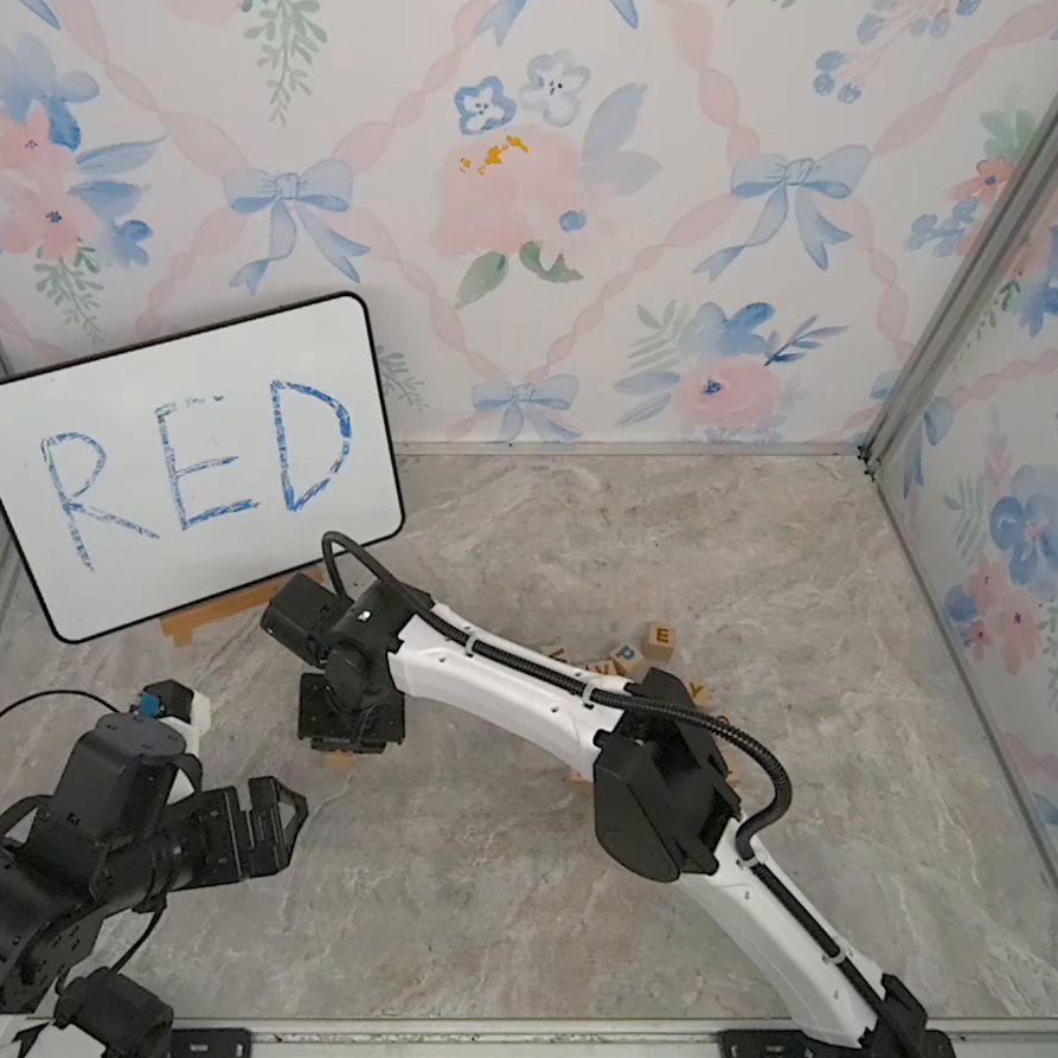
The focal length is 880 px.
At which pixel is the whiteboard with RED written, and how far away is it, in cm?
(171, 473), 94.2 cm
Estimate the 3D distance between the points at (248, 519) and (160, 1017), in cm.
50.0
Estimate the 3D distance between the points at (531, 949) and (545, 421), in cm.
69.9
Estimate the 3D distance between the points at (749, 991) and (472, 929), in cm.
25.6
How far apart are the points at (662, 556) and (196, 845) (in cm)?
72.4
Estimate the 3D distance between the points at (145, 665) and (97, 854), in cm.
52.7
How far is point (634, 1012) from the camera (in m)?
0.80
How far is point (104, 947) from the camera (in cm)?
82.8
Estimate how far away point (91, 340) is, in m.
1.14
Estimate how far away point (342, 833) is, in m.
0.90
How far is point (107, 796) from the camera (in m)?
0.51
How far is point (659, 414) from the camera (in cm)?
123.1
